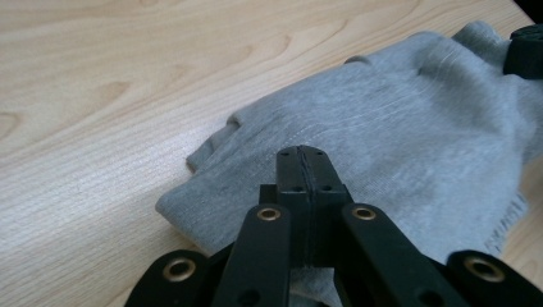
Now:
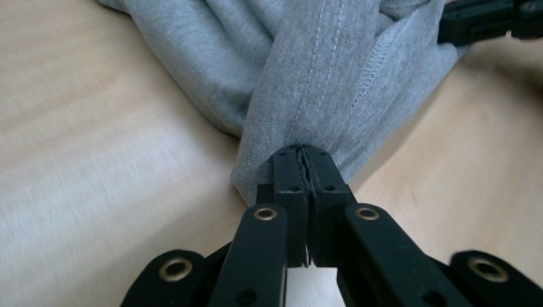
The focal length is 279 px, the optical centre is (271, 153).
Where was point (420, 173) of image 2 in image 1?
out of view
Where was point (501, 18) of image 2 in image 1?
moved
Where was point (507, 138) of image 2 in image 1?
out of view
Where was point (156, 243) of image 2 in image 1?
out of view
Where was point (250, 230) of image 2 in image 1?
on the gripper
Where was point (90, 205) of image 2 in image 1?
out of view
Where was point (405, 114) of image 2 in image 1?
hidden
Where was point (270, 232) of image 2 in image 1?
on the gripper
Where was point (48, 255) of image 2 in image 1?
out of view
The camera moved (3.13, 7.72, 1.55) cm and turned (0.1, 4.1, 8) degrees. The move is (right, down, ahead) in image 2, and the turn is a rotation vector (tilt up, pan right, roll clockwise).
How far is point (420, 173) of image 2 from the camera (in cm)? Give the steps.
Match in image 1: out of view, so can't triangulate
Depth ≈ 14.9 cm
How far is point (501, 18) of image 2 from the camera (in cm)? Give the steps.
Match in image 1: it moved, so can't triangulate
Depth ≈ 17.9 cm
